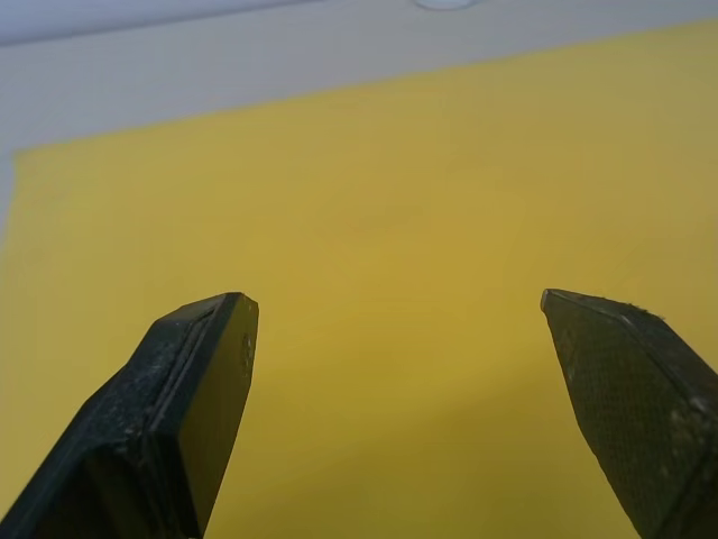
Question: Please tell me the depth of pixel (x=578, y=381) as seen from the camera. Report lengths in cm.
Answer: 8.6 cm.

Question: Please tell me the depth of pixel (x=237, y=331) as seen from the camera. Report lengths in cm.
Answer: 8.4 cm.

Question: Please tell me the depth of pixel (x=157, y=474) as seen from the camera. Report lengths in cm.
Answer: 5.8 cm.

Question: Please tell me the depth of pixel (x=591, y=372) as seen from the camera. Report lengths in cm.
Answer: 8.1 cm.

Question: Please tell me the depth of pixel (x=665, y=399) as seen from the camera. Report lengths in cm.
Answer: 6.2 cm.

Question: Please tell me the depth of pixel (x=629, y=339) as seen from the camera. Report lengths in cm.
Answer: 6.9 cm.

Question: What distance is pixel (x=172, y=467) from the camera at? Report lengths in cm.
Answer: 5.8 cm.

